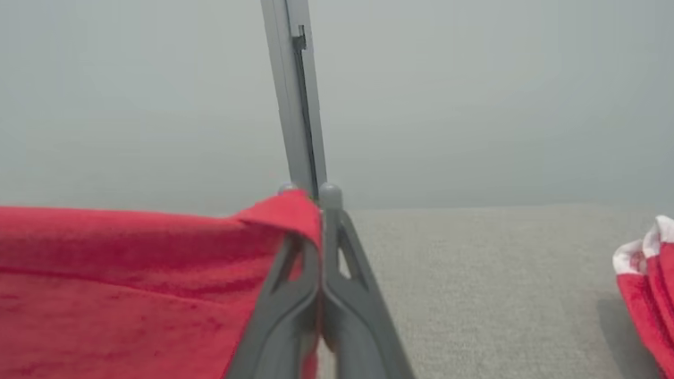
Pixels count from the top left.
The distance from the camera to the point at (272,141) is 29.7 in.
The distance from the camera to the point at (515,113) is 26.7 in.
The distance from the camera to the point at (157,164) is 31.5 in.
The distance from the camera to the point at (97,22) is 26.9 in.
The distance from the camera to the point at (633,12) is 23.3 in.
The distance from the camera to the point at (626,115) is 26.0 in.
